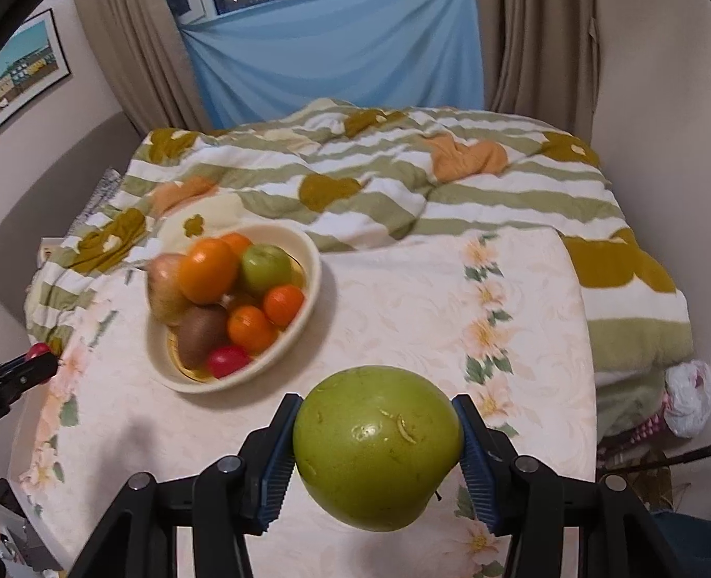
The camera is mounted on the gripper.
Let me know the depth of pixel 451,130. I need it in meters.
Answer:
0.856 meters
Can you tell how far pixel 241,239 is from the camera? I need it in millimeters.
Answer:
308 millimeters
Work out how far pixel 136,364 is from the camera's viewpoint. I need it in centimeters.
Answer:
29.2 centimeters
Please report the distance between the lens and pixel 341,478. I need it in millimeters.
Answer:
75 millimeters
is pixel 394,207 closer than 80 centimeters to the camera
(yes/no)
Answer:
yes
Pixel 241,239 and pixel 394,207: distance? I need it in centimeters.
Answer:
36.3 centimeters
